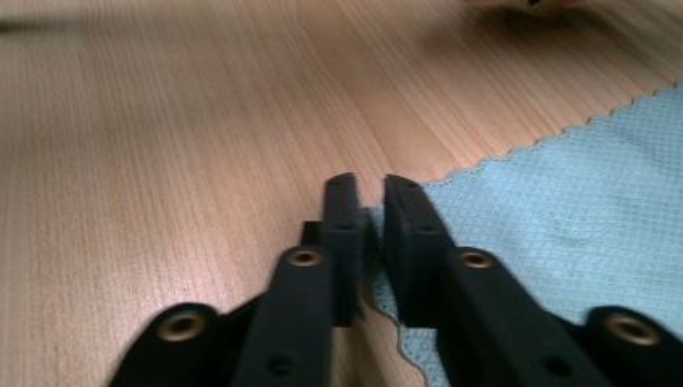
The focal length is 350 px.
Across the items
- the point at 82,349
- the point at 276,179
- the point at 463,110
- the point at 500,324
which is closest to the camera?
the point at 500,324

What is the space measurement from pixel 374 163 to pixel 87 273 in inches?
3.78

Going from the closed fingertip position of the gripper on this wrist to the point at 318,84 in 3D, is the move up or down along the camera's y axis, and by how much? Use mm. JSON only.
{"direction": "up", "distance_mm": 51}

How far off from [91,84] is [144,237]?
7.4 centimetres

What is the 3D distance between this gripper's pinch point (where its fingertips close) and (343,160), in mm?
24

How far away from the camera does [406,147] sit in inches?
5.14

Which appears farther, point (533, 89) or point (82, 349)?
point (533, 89)

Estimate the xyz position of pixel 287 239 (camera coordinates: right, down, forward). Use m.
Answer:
(-0.017, 0.015, 0.110)

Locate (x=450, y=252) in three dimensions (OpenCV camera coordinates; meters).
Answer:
(0.022, 0.012, 0.071)

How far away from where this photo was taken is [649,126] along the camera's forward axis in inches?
5.63

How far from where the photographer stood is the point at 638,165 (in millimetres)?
133

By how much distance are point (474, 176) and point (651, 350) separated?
81 millimetres

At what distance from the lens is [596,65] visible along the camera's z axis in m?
0.160

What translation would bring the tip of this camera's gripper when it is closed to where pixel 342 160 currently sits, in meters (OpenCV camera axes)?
(-0.008, -0.018, 0.014)

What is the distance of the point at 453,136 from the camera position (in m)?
0.135

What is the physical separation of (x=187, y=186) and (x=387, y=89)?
8.6cm

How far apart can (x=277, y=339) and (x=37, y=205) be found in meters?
0.108

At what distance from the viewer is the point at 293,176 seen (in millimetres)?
122

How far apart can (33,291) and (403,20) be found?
0.577 ft

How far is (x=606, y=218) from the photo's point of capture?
0.396ft

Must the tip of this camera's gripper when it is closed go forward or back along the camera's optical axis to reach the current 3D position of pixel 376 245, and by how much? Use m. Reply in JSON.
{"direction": "back", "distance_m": 0.017}

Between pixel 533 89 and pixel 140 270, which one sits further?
pixel 533 89

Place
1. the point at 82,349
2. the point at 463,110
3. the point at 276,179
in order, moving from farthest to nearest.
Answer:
1. the point at 463,110
2. the point at 276,179
3. the point at 82,349

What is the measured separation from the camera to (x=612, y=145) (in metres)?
0.137

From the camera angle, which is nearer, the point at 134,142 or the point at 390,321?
the point at 390,321

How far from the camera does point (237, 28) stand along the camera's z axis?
6.24 inches

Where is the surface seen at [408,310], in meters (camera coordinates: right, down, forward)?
(0.015, 0.026, 0.077)
